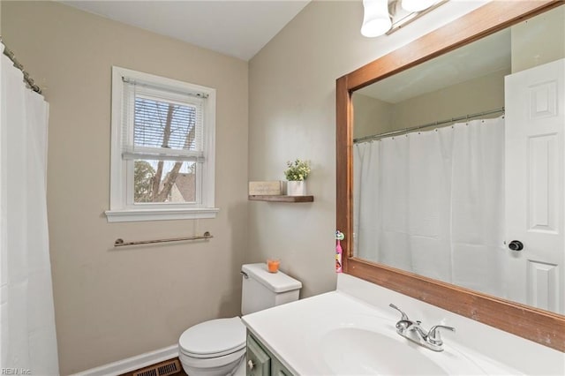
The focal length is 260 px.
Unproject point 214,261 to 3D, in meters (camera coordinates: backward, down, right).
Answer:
(-2.14, 0.60, -0.56)

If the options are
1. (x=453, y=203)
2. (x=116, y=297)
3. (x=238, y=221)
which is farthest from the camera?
(x=238, y=221)

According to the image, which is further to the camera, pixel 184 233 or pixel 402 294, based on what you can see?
pixel 184 233

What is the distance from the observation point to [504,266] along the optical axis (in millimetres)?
774

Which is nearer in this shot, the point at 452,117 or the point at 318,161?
the point at 452,117

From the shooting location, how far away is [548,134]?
69 centimetres

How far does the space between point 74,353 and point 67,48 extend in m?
1.93

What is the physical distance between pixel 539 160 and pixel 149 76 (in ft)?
7.13

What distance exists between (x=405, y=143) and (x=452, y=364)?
759 millimetres

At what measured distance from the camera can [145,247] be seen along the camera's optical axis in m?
1.89

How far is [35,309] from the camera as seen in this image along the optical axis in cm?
124

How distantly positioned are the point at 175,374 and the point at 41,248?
1.20 metres

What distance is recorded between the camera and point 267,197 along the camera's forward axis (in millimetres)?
1681

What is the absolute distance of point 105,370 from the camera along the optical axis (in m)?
1.73

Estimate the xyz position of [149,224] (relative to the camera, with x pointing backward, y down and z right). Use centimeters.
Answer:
(-190, 27, -97)

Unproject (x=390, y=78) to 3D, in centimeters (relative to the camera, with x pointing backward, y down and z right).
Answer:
(-111, -47, 46)

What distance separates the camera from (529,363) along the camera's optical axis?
0.70 meters

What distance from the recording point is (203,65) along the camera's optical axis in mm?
2113

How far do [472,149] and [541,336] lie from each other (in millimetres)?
547

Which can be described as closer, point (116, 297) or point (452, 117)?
point (452, 117)

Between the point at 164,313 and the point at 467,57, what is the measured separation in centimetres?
229

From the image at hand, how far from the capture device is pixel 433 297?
92 cm

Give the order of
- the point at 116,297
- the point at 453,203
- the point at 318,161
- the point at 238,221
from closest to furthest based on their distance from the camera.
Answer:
the point at 453,203 → the point at 318,161 → the point at 116,297 → the point at 238,221
